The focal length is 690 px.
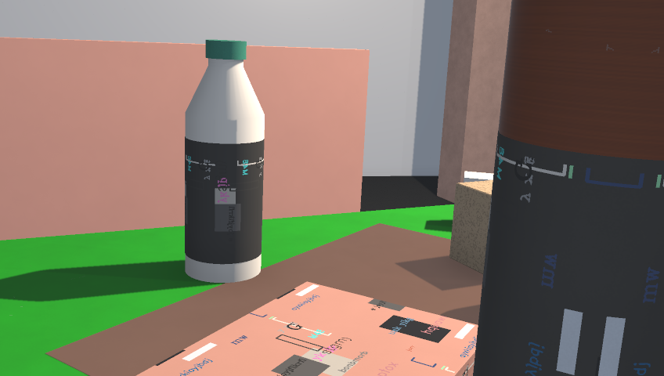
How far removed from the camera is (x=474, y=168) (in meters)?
3.639

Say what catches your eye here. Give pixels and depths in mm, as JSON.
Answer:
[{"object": "bottle", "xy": [224, 170], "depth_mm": 507}]

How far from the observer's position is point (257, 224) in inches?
21.06

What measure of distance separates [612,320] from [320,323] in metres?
0.196

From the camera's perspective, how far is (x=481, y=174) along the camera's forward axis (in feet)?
2.352

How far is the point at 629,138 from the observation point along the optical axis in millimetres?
234

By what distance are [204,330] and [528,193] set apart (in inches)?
10.14

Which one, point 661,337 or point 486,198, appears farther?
point 486,198

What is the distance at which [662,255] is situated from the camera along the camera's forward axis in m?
0.242

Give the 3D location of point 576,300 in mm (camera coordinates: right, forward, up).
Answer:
(88, 251, -41)

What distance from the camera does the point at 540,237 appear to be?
256mm

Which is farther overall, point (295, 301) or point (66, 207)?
point (66, 207)

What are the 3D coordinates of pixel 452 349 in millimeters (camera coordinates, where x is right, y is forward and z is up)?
(67, 383, -89)

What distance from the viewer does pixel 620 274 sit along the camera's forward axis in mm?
244

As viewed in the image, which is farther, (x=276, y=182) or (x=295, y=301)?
(x=276, y=182)

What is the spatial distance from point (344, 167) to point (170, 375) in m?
0.712

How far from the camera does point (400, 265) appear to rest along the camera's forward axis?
585 mm

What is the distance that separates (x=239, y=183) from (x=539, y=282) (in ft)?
0.972
